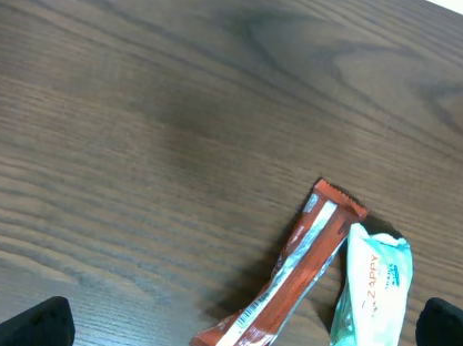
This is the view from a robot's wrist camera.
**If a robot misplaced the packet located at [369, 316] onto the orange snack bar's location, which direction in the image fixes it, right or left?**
right

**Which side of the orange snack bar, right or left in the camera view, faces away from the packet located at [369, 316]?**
left

